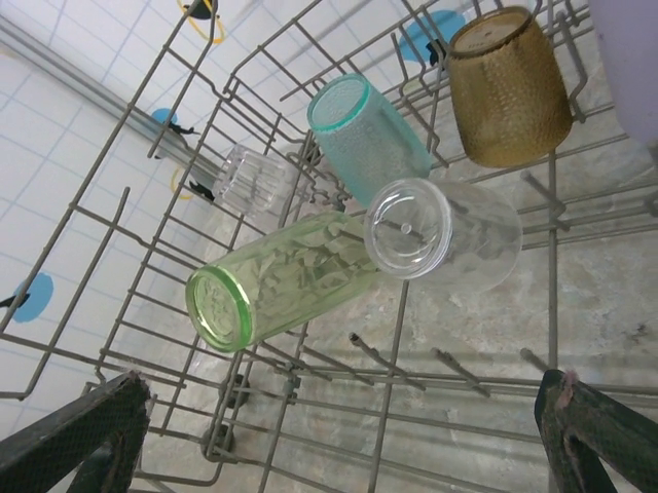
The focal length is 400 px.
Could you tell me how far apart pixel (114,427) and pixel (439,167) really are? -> Roughly 37.2 cm
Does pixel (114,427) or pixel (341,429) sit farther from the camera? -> Pixel (341,429)
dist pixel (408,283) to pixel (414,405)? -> Roughly 10.5 cm
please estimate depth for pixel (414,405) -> Roughly 30.0 cm
